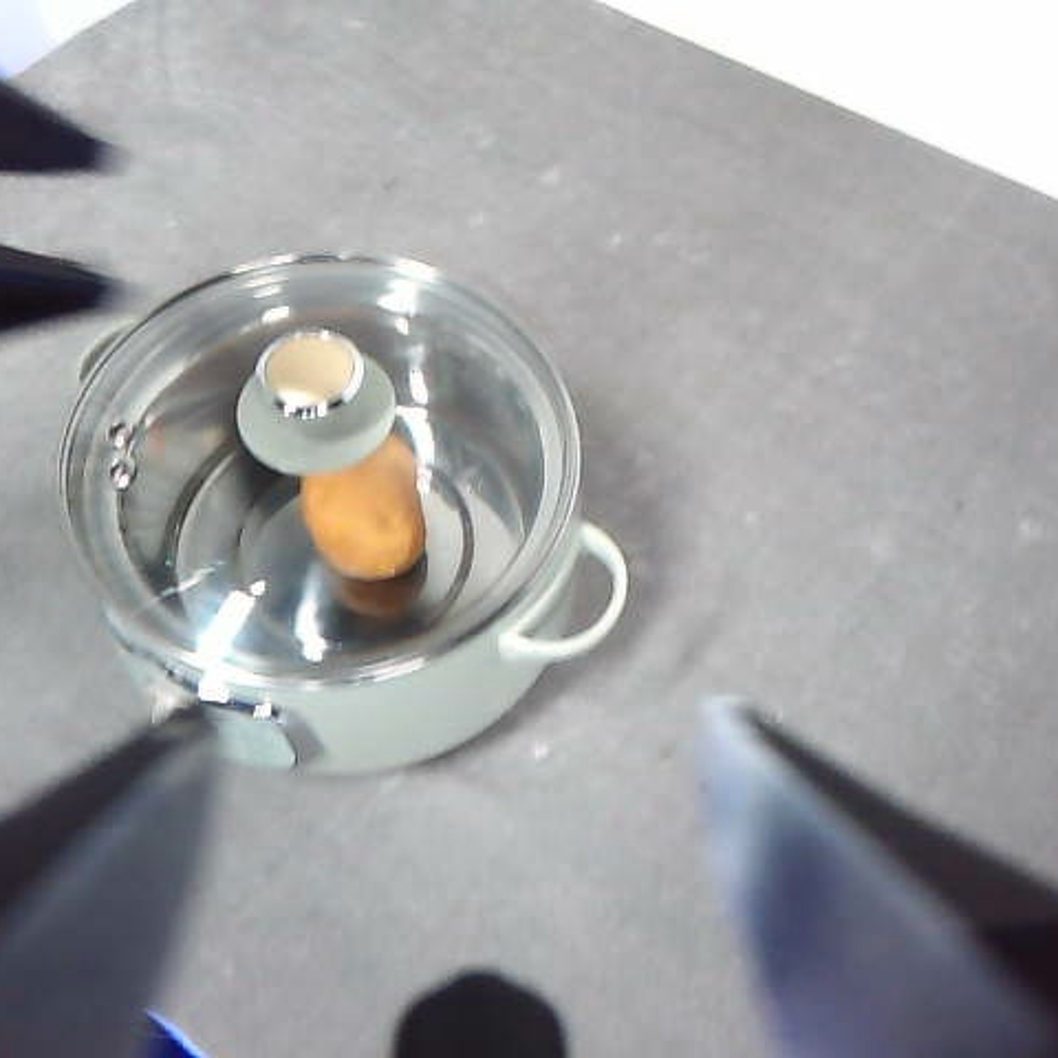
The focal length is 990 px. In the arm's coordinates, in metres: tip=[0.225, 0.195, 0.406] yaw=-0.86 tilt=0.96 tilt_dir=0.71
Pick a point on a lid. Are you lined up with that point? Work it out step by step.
Lid: pixel (214, 583)
Going straight down, the gripper lands at: (448, 1051)
Gap right in the image ≈ -0.134 m
Gap up in the image ≈ 0.222 m
Image right, in the arm's axes = (cos(yaw), sin(yaw)) = (cos(-0.86), sin(-0.86)) = (0.652, -0.758)
Image up, in the arm's axes = (-sin(yaw), cos(yaw)) = (0.758, 0.652)
Move = gap right * image right + gap up * image up = -0.134 * (0.652, -0.758) + 0.222 * (0.758, 0.652) = (0.081, 0.246) m
Target = tip + move = (0.225, 0.195) + (0.081, 0.246) = (0.306, 0.441) m
Distance to move = sqrt(0.081^2 + 0.246^2) = 0.259 m
Lined up (within 0.02 m)? 0.259 >= 0.02, so no
